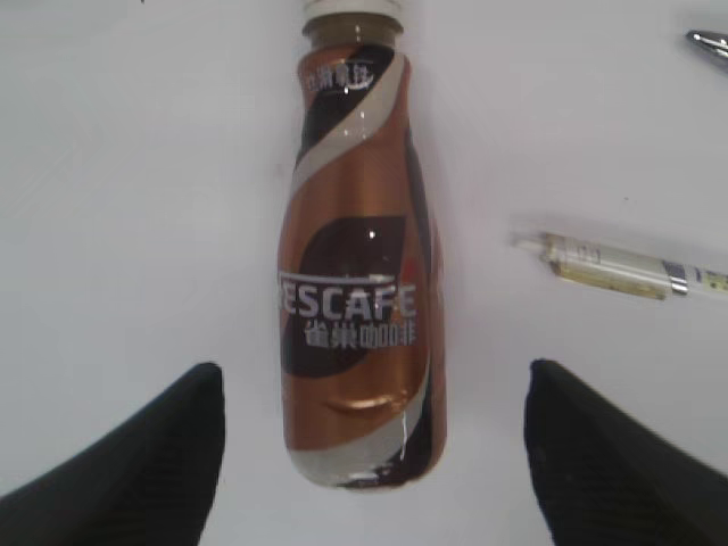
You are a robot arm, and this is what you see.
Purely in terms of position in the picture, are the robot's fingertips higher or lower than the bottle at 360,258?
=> lower
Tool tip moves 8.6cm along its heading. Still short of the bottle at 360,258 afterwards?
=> no
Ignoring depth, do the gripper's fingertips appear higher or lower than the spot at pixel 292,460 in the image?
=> higher
